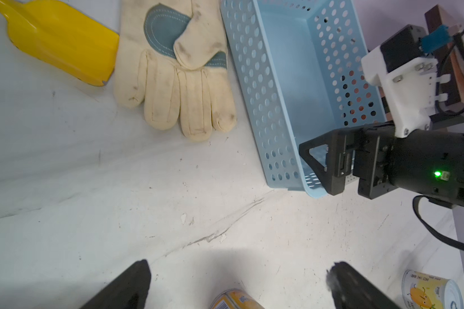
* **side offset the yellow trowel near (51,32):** Left: 19.3 cm
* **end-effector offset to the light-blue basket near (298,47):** Right: 11.0 cm, up: 11.5 cm, forward: 36.6 cm
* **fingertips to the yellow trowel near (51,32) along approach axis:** 16.6 cm
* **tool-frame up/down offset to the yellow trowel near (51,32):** Up: 11.5 cm
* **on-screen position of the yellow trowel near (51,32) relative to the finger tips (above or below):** Above
